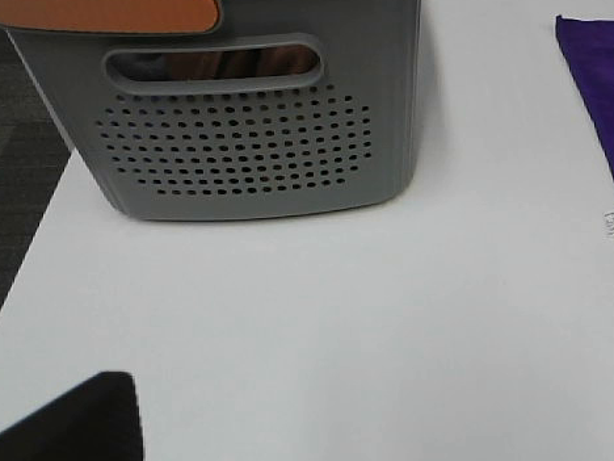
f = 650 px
In the camera picture, the vertical way to aim at the orange handle at (30, 4) is up.
The straight-line distance between the gripper tips and the grey perforated basket at (314, 142) is 31.5 cm.
For the fingertips to be even with the orange handle at (30, 4), the arm must advance 24.5 cm.
Aligning the TCP with the orange handle at (30, 4) requires a shift to the left.
